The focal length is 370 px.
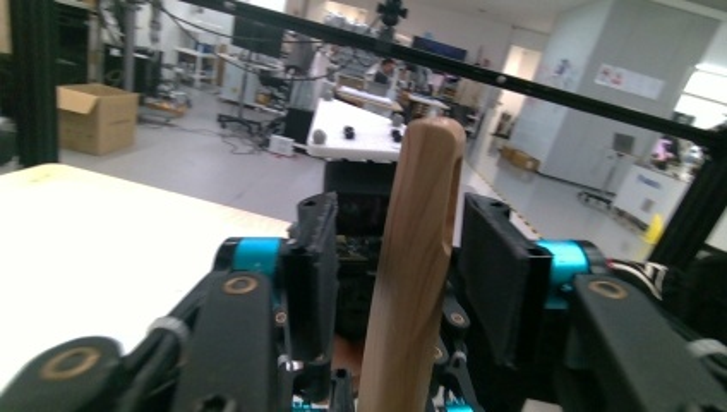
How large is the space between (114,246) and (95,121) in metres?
2.211

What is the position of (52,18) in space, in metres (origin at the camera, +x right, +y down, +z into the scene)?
(-0.915, -0.551, 1.087)

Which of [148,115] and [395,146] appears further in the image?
[148,115]

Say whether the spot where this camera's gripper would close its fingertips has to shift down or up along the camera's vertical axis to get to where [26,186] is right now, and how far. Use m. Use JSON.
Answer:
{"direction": "up", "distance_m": 0.036}

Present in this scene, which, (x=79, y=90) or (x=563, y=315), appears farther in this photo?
(x=79, y=90)

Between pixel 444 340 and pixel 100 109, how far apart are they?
2659 mm

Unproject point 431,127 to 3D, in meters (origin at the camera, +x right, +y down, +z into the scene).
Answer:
(0.016, -0.018, 0.086)

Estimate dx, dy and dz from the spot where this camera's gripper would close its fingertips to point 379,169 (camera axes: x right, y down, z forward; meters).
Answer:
(-0.003, -0.023, 0.046)

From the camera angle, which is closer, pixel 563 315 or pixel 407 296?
pixel 563 315

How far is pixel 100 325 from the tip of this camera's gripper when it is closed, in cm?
35.7

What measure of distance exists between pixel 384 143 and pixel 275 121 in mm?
3668

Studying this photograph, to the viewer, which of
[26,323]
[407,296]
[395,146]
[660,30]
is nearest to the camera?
[407,296]

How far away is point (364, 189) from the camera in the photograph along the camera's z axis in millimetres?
155

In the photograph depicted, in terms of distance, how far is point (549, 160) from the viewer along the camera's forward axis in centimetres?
456.4

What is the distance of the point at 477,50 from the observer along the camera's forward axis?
489.5 centimetres

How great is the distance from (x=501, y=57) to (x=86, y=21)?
4492mm

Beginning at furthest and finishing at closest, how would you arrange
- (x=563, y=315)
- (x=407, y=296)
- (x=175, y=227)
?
(x=175, y=227)
(x=407, y=296)
(x=563, y=315)

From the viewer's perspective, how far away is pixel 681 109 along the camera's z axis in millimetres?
4253

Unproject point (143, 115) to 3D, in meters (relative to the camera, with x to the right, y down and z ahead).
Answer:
(-1.973, -0.804, 3.308)

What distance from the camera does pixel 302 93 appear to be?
3.515 meters

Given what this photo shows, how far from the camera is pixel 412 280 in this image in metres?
0.093

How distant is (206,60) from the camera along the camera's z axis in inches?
177.25

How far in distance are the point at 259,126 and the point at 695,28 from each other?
4.792 meters

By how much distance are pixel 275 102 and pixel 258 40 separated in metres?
0.617

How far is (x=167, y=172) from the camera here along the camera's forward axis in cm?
230.1

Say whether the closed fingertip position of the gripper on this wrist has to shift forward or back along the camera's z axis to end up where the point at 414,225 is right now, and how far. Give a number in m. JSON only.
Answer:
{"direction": "back", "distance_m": 0.024}

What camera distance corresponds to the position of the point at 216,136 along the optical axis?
3346 mm
